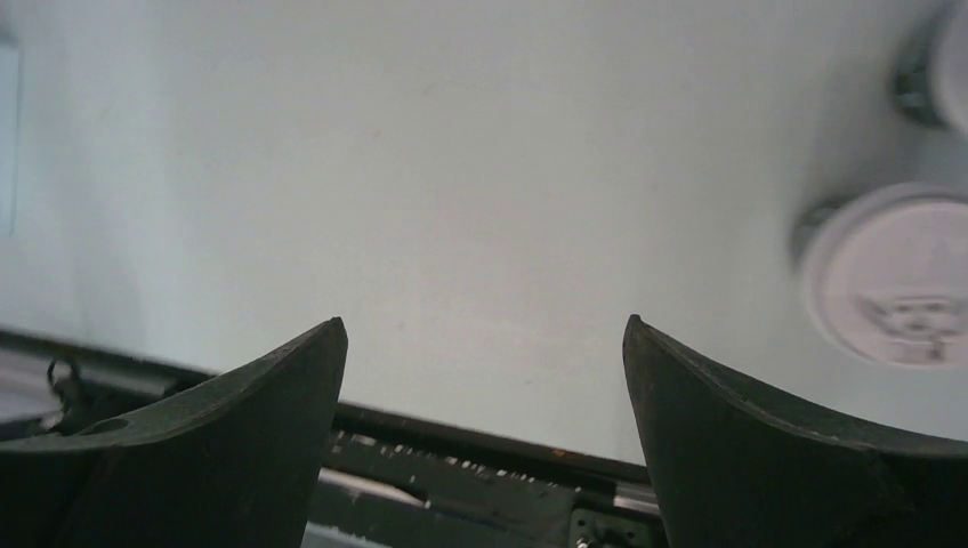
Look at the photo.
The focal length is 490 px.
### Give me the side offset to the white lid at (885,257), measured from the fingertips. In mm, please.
right by 183

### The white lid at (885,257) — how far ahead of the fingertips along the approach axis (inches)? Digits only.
2.5

